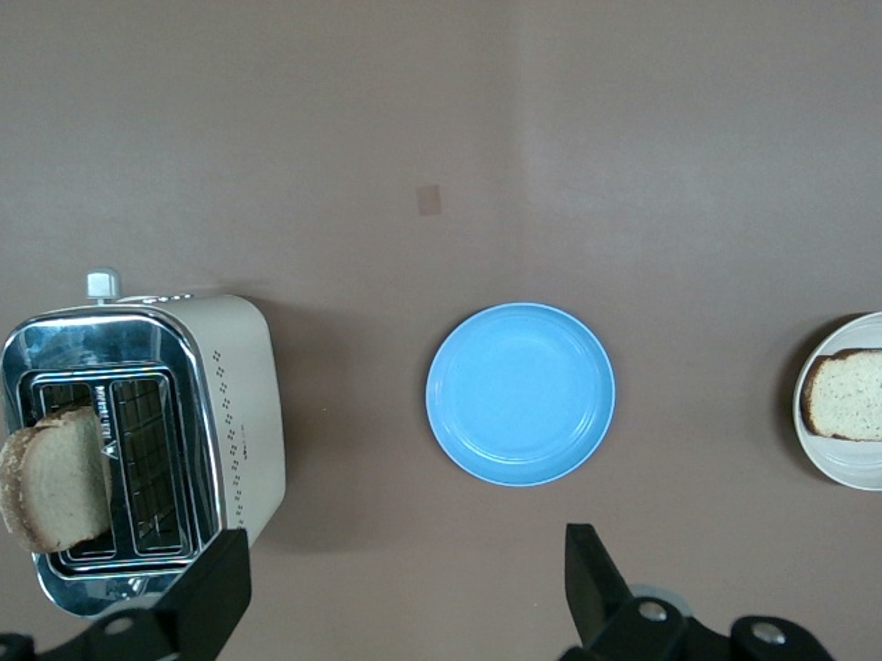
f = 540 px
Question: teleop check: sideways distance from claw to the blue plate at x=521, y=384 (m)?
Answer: Right by 0.091 metres.

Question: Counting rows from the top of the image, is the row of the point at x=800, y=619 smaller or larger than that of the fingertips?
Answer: Larger.

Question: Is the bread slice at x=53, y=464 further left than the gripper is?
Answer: Yes.

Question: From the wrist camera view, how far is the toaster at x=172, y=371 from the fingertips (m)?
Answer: Around 0.300 metres.

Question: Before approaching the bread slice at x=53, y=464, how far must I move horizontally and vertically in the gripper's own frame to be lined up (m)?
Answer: Left by 0.272 metres, then down by 0.049 metres.

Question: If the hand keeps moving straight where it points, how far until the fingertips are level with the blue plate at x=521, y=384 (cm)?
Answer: Around 41.0 centimetres.

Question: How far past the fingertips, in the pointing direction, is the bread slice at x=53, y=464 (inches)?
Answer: Around 8.3 inches.

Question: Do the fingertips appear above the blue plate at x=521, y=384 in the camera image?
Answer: No.

